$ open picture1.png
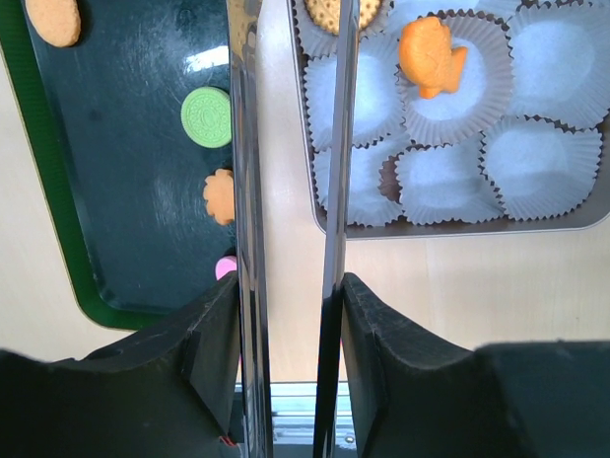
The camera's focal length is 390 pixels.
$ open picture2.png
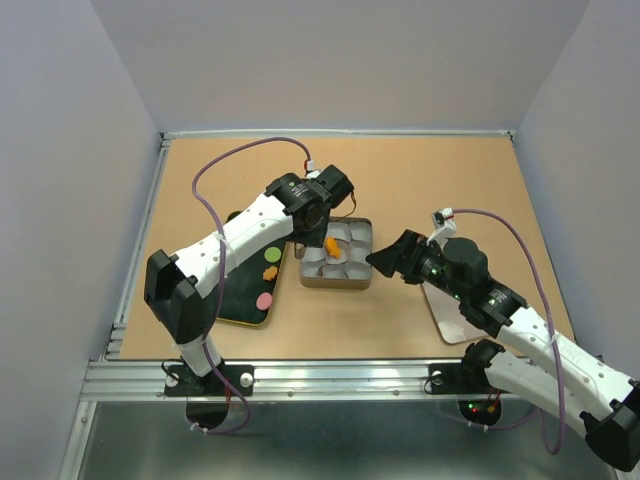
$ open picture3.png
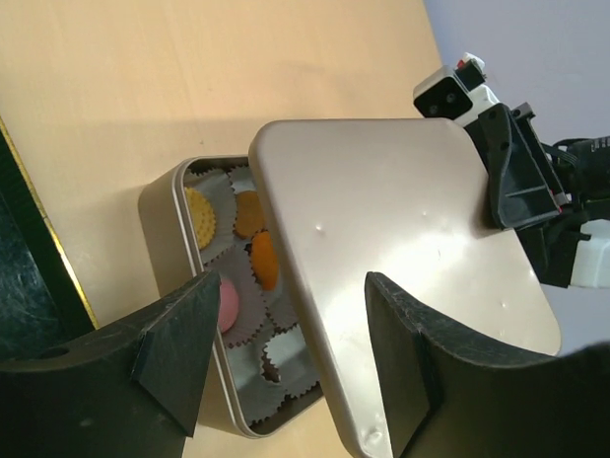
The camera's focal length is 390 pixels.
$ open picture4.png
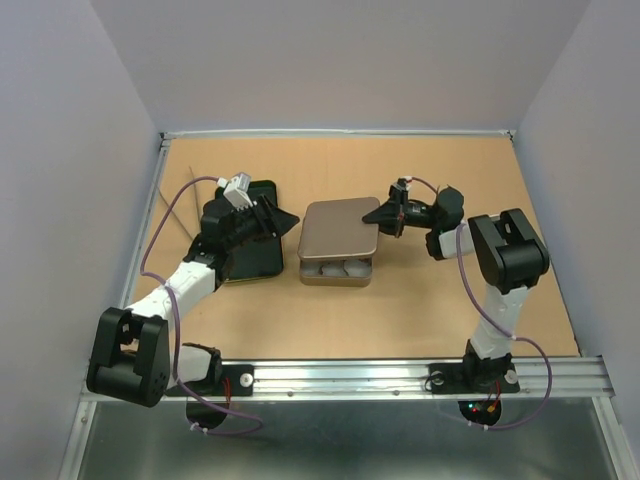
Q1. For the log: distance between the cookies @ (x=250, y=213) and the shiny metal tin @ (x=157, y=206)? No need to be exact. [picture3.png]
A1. Around 75 mm.

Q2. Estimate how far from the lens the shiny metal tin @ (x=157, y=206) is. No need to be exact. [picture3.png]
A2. About 250 mm.

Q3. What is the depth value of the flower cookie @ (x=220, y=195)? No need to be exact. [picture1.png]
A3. I'd estimate 299 mm.

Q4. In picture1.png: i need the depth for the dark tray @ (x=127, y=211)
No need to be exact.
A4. About 341 mm.

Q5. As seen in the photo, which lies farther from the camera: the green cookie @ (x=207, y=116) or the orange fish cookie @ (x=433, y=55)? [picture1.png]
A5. My answer is the green cookie.

